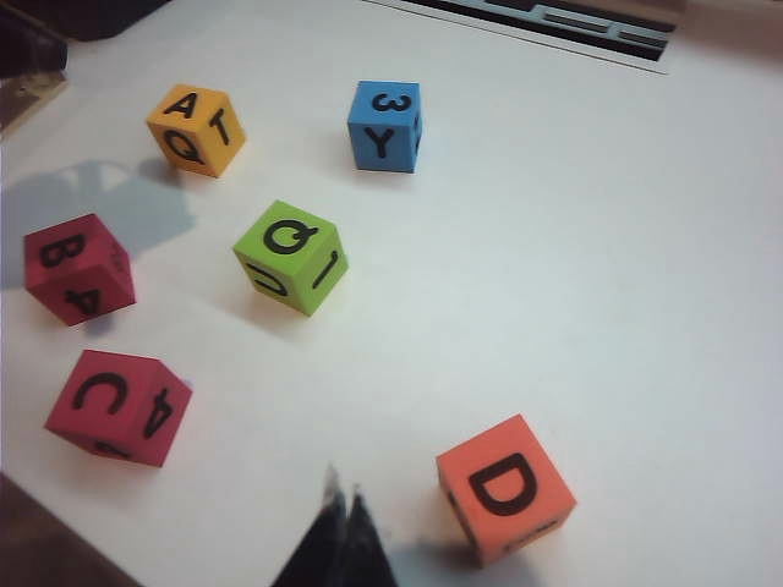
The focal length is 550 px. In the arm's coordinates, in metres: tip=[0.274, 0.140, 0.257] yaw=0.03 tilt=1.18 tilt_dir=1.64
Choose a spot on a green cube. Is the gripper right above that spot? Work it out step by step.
Green cube: pixel (291, 257)
Spot straight below the gripper: below the image
Offset right in the image ≈ -0.082 m
Offset up in the image ≈ 0.205 m
Image right, in the arm's axes = (cos(yaw), sin(yaw)) = (cos(0.03), sin(0.03)) = (1.000, 0.030)
Image up, in the arm's axes = (-sin(yaw), cos(yaw)) = (-0.030, 1.000)
Move = offset right × image right + offset up × image up = -0.082 × (1.000, 0.030) + 0.205 × (-0.030, 1.000) = (-0.088, 0.203) m
Target = tip + move = (0.274, 0.140) + (-0.088, 0.203) = (0.186, 0.343) m
Distance to move = √((-0.088)² + 0.203²) = 0.221 m
Lined up (within 0.02 m)? 0.221 ≥ 0.02, so no
